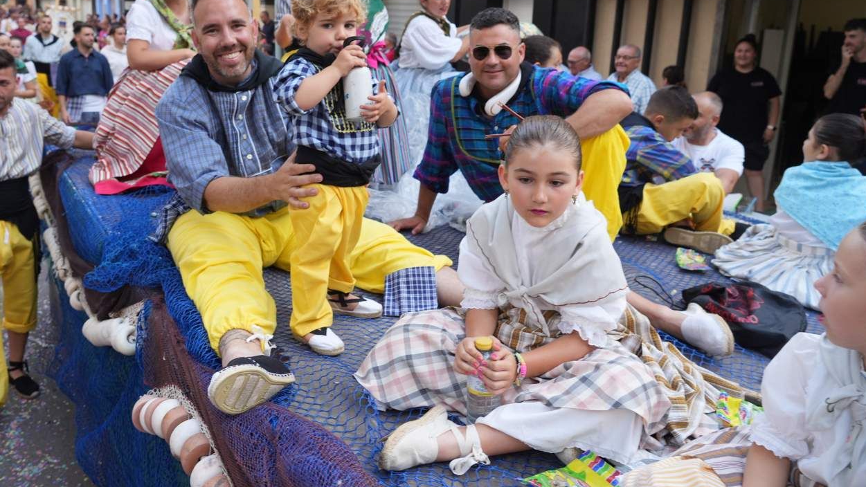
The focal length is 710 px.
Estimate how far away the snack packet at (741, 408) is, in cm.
219.3
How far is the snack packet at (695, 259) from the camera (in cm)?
373.8
